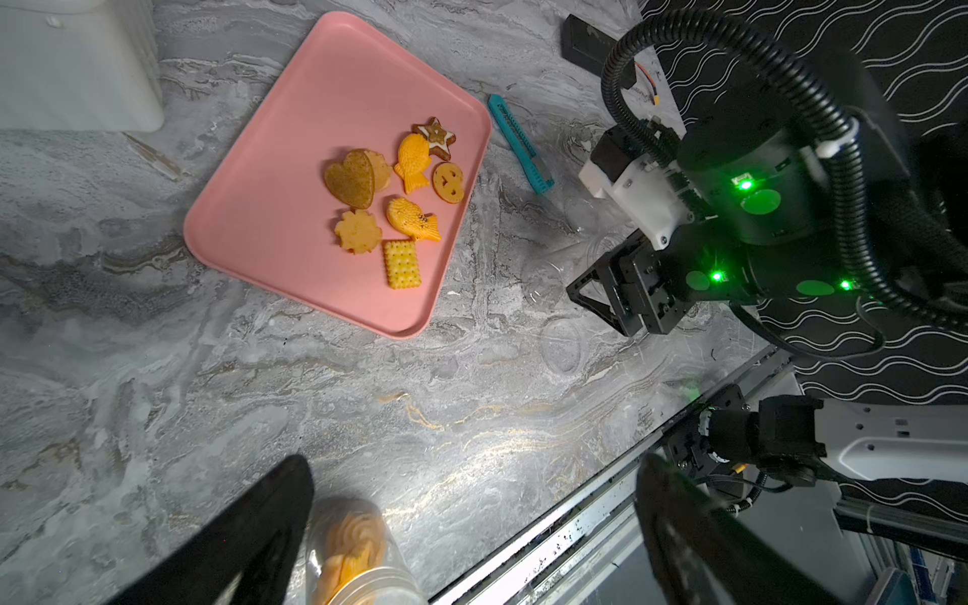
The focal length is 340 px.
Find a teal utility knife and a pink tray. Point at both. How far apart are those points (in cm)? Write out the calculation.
Teal utility knife: pixel (518, 142), depth ≈ 45.6 cm
Pink tray: pixel (315, 130), depth ≈ 34.8 cm
Difference across the image ≈ 22.3 cm
Depth difference = 45.6 − 34.8 = 10.8 cm
Distance = √(difference across the image² + depth difference²) = √(22.3² + 10.8²) = 24.8 cm
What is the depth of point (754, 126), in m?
0.165
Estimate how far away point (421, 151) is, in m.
0.372
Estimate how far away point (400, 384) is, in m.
0.329
